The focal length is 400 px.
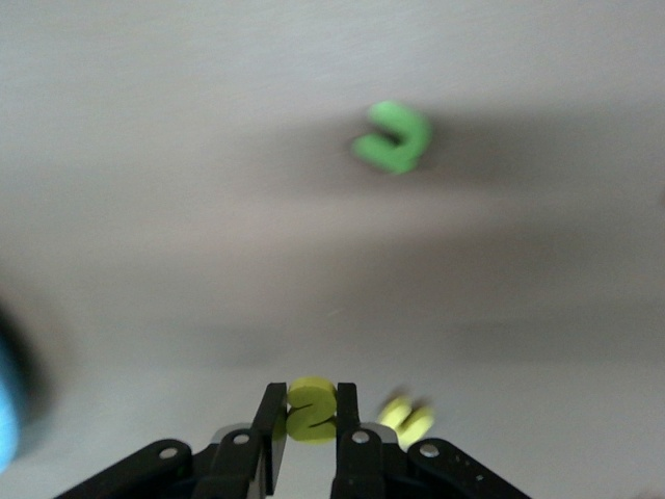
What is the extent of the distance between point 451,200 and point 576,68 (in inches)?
2.60

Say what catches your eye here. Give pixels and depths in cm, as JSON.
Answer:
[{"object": "small yellow letter", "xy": [310, 408], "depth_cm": 14.8}]

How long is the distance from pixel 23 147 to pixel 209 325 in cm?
12.6

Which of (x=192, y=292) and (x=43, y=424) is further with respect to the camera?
(x=43, y=424)

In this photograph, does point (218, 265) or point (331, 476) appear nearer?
point (218, 265)

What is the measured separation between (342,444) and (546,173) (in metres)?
0.13

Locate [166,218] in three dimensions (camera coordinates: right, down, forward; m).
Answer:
(-0.083, -0.017, 0.198)

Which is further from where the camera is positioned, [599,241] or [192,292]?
[192,292]

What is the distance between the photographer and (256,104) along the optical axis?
17.1 centimetres

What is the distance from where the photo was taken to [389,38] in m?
0.15

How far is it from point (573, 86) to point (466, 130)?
41mm

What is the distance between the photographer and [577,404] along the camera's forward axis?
0.681 ft

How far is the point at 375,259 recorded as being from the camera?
0.627 feet

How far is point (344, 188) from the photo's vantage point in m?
0.18

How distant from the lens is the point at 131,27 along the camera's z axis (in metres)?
0.17

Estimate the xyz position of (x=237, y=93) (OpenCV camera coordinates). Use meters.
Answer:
(-0.042, -0.068, 0.170)

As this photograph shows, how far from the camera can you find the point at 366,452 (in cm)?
11.0

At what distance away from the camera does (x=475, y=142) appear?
0.539 ft
